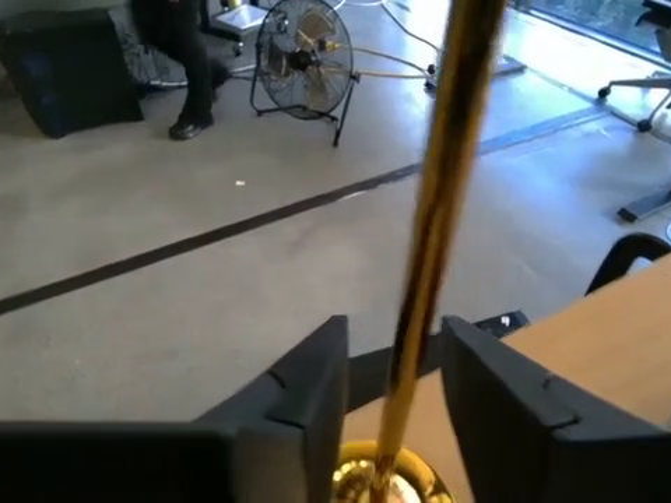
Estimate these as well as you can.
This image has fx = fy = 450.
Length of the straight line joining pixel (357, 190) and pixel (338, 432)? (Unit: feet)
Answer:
6.1 ft.
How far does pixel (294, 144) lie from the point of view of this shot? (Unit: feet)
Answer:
7.2 ft.
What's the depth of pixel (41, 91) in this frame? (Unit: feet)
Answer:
6.8 ft.
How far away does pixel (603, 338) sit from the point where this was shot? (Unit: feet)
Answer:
0.8 ft.
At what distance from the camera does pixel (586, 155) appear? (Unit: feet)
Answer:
7.0 ft.
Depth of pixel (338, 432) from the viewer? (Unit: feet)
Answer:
0.3 ft.
